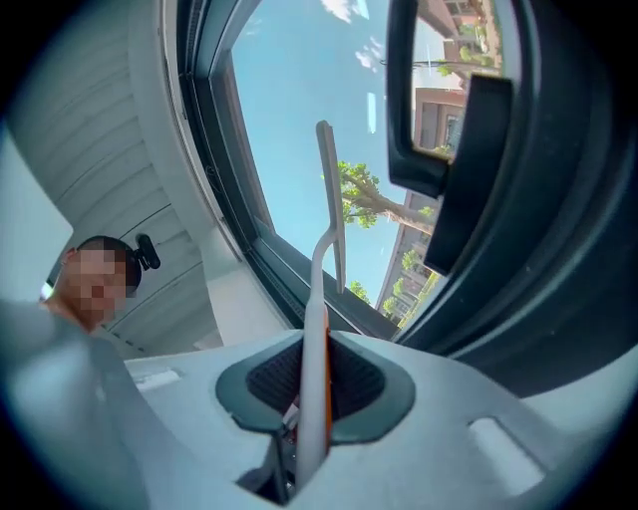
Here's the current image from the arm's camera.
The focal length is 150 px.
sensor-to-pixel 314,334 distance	9.4cm.
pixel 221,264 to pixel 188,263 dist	107.5cm.
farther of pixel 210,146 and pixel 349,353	Pixel 210,146.
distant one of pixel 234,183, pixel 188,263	Pixel 188,263.
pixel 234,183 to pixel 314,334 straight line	66.0cm.
